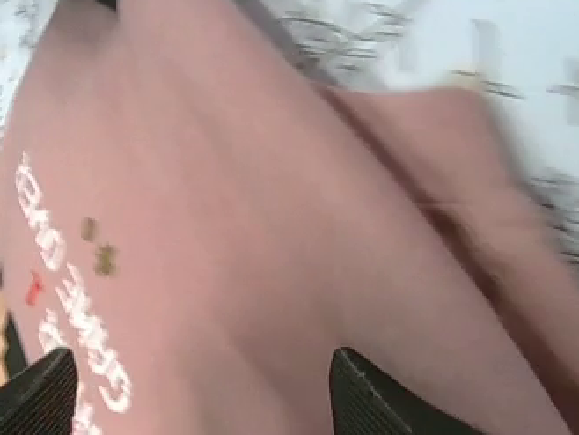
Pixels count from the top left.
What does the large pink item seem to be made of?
It seems to be made of soft fabric.

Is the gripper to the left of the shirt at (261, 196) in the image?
yes

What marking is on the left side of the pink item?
White lettering

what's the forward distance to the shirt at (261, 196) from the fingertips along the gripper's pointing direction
About 3.9 cm along the axis.

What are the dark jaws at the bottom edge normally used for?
They are normally used for gripping and picking things up.

